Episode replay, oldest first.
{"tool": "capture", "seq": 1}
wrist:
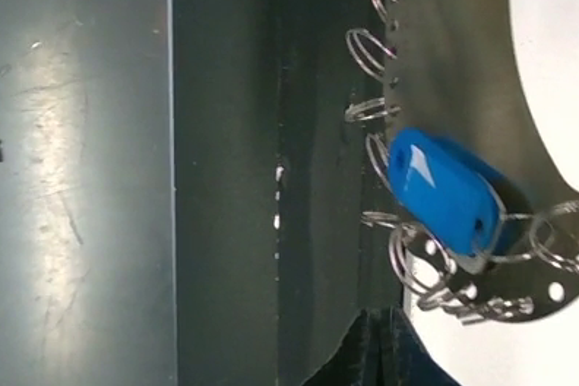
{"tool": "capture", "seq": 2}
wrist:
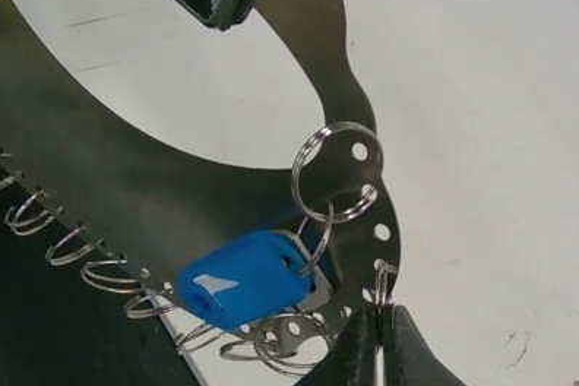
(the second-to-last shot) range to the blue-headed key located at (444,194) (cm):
17
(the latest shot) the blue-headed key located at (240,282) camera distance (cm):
17
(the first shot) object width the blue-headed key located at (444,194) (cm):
2
